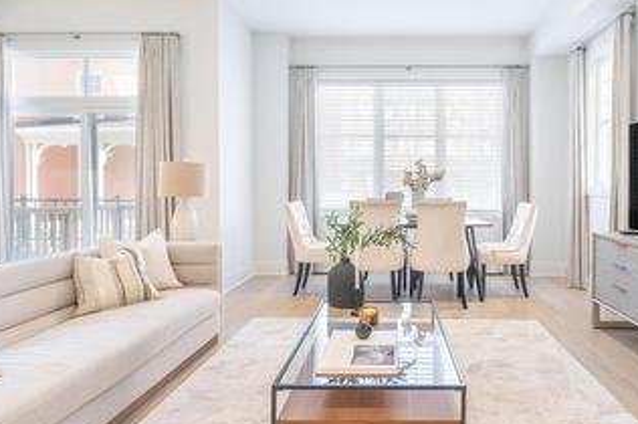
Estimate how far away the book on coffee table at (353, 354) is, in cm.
239.1
